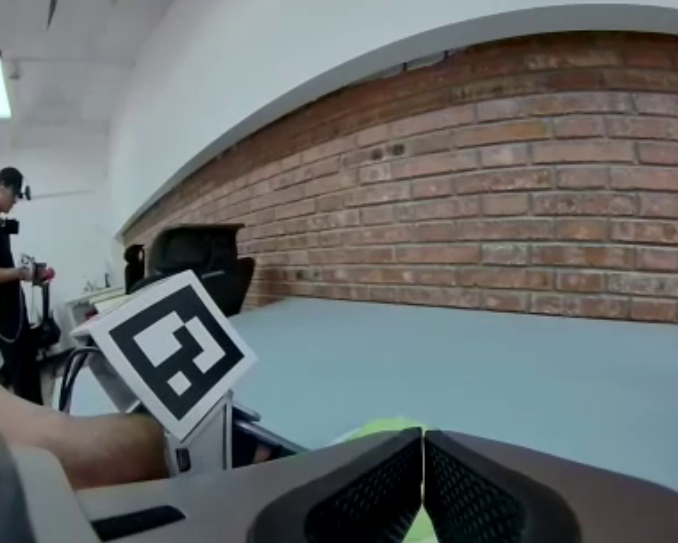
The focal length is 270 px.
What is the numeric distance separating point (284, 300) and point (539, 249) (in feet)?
2.813

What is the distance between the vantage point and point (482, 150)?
547 millimetres

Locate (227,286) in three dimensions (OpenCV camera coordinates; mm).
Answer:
(-408, 50, 1006)

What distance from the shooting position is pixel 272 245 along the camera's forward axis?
1.131 meters

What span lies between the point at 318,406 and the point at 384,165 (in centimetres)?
63.6

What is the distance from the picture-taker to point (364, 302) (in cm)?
83.1

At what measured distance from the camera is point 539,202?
0.473m

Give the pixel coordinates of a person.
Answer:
[8,267]

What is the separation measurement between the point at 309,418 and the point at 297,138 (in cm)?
92.2

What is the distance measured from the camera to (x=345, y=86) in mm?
787

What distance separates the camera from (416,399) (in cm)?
31.4

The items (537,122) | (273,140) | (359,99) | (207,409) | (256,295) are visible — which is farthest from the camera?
(256,295)

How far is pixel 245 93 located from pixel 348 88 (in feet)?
1.292

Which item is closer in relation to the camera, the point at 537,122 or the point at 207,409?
the point at 207,409

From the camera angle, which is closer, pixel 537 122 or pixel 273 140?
pixel 537 122

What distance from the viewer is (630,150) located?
1.049 feet

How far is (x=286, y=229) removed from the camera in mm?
1056

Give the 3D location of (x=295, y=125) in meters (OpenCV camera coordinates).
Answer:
(-0.176, -0.520, 0.954)
